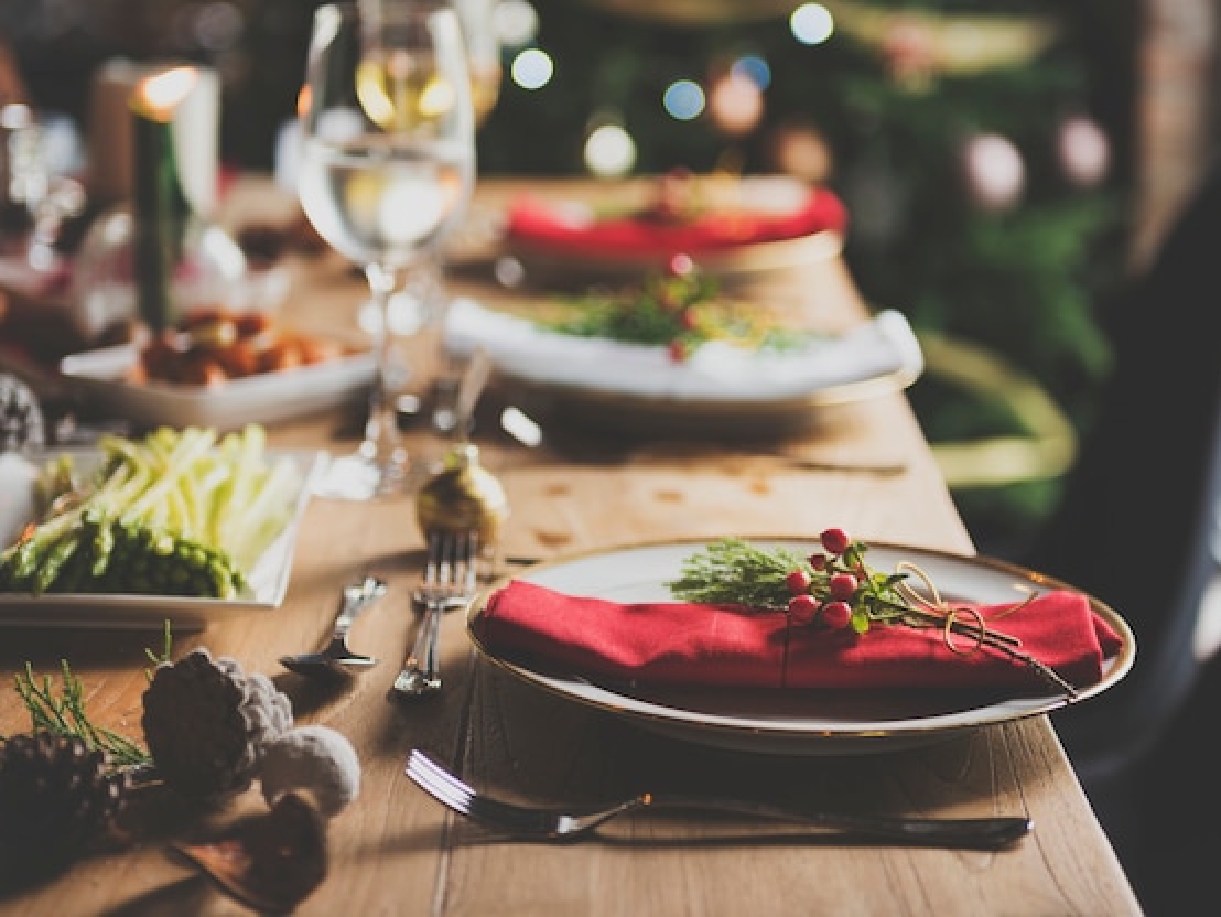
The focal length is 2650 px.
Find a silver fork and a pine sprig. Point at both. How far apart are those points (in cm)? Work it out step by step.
Silver fork: at (701, 803), depth ≈ 94.0 cm
Pine sprig: at (838, 596), depth ≈ 102.2 cm
Gap in the image plane ≈ 9.0 cm
Depth gap = 102.2 - 94.0 = 8.2 cm
Distance = sqrt(gap in the image plane^2 + depth gap^2) = sqrt(9.0^2 + 8.2^2) = 12.2 cm
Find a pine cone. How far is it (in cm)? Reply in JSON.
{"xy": [210, 724], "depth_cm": 93.5}
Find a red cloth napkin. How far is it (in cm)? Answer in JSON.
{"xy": [783, 646], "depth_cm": 100.3}
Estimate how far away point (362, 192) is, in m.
1.374
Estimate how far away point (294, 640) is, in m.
1.112
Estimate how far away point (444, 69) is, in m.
1.365
